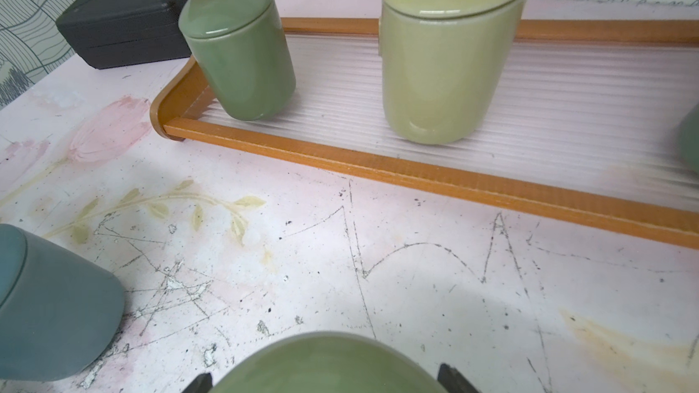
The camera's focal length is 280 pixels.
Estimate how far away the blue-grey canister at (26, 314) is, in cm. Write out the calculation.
True size: about 8.3 cm
Opposite edges: (26, 232), (26, 379)
Size in the image = 379 - 232 = 147 px
Distance from the camera = focal length * true size / size in the image = 280 * 8.3 / 147 = 15.8 cm
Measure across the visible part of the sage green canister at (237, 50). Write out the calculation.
True size: about 7.0 cm
Opposite edges: (198, 62), (284, 36)
Size in the image = sqrt((284 - 198)^2 + (62 - 36)^2) = 90 px
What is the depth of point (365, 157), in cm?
20.8
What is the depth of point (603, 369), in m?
0.140
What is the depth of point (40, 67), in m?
0.469
